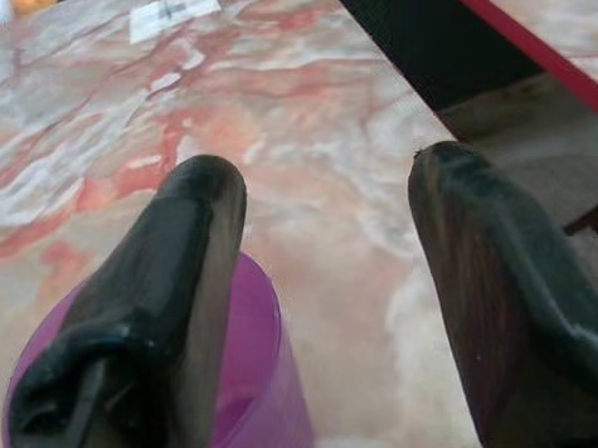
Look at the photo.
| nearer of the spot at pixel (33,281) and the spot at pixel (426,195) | the spot at pixel (426,195) |
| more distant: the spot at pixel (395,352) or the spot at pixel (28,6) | the spot at pixel (28,6) |
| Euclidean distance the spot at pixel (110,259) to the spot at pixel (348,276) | 0.182m |
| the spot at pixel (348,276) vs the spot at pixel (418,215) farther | the spot at pixel (348,276) |
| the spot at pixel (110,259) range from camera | 0.070m |
